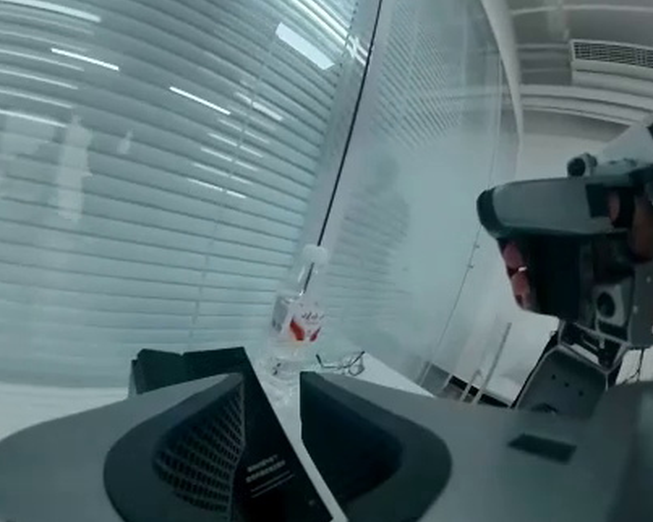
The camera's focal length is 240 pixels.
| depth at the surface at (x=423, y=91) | 549 mm |
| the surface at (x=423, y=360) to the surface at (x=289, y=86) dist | 1232 mm |
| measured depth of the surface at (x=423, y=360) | 1152 mm |
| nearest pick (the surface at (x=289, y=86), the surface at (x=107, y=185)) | The surface at (x=107, y=185) |
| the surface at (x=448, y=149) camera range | 713 mm |
